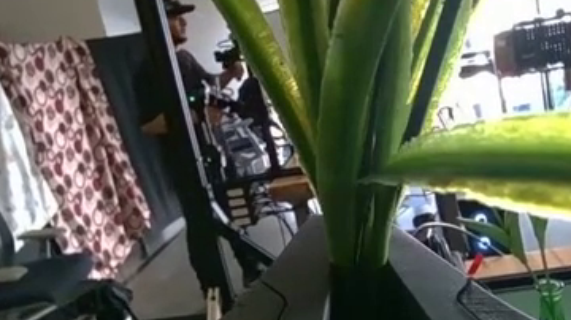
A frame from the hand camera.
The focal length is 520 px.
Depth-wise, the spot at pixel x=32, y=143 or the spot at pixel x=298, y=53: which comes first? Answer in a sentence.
For the spot at pixel x=32, y=143 versus the spot at pixel x=298, y=53, closer to the camera is the spot at pixel x=298, y=53.

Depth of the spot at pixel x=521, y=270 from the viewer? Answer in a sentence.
From the look of it, the spot at pixel x=521, y=270 is 92.1 cm from the camera.

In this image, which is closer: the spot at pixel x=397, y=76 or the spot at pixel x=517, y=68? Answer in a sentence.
Out of the spot at pixel x=397, y=76 and the spot at pixel x=517, y=68, closest to the camera is the spot at pixel x=397, y=76.

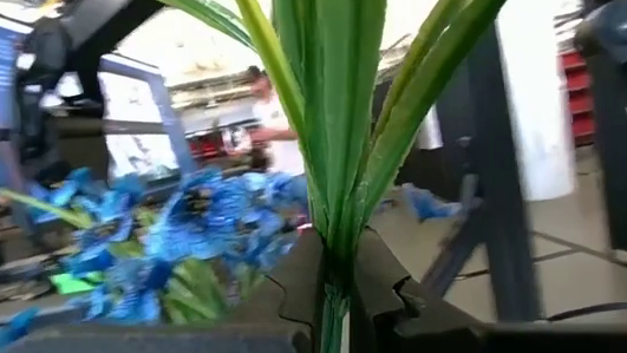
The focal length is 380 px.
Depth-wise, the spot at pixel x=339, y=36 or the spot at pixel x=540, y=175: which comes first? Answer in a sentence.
For the spot at pixel x=339, y=36 versus the spot at pixel x=540, y=175, closer to the camera is the spot at pixel x=339, y=36.

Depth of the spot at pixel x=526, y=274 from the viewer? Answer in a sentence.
From the look of it, the spot at pixel x=526, y=274 is 37.7 cm from the camera.

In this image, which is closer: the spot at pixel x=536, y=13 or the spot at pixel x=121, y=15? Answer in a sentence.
Out of the spot at pixel x=536, y=13 and the spot at pixel x=121, y=15, closest to the camera is the spot at pixel x=121, y=15.

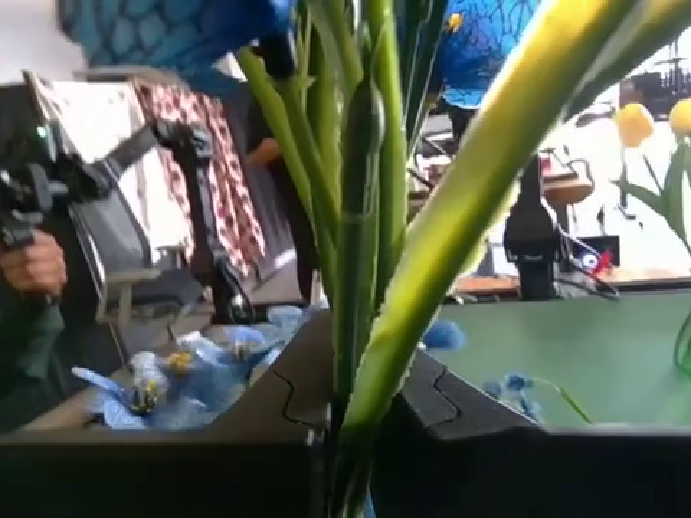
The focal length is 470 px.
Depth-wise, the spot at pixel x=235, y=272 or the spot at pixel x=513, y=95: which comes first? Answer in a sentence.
For the spot at pixel x=235, y=272 versus the spot at pixel x=513, y=95, closer to the camera is the spot at pixel x=513, y=95.

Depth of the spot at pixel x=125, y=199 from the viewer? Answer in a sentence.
From the look of it, the spot at pixel x=125, y=199 is 268.8 cm from the camera.

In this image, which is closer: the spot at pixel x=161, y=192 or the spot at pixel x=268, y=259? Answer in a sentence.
Out of the spot at pixel x=161, y=192 and the spot at pixel x=268, y=259, closest to the camera is the spot at pixel x=161, y=192.

